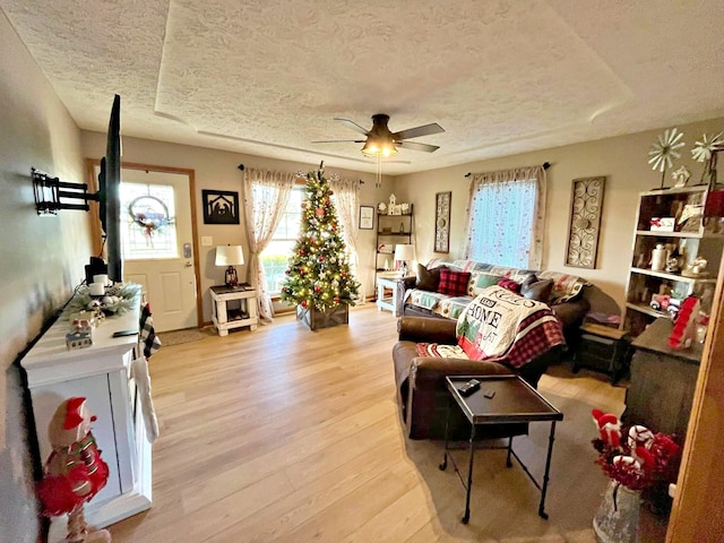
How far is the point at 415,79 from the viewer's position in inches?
83.1

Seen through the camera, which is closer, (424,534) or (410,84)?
(424,534)

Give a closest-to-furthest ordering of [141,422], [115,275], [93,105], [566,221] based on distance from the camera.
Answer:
[115,275] < [141,422] < [93,105] < [566,221]

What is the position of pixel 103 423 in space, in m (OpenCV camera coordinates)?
(-1.23, 0.72, 1.44)

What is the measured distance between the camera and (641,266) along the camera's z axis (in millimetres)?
2924

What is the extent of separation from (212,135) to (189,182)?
0.86m

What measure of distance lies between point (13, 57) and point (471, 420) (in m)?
2.95

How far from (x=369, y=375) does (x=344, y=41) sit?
271cm

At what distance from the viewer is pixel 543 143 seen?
11.9ft

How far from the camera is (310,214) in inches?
168

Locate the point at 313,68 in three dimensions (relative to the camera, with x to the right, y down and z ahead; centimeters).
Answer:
(-31, -133, 198)

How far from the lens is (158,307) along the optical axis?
156 inches

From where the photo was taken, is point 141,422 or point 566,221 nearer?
point 141,422

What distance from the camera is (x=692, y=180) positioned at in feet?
9.25

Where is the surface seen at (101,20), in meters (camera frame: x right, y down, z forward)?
(-1.31, -1.26, 1.52)

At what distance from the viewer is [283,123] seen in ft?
10.1

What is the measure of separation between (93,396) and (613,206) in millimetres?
4644

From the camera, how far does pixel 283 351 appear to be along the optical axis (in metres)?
3.59

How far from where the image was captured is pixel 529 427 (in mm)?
2307

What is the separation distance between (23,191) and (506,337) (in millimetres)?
2842

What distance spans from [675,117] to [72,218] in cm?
533

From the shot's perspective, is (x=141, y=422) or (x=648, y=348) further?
(x=141, y=422)

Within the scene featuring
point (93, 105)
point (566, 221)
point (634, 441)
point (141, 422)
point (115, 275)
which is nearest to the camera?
point (634, 441)
